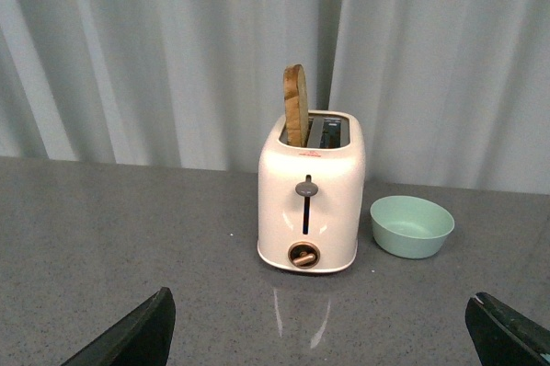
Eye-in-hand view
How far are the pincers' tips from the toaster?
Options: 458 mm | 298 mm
298 mm
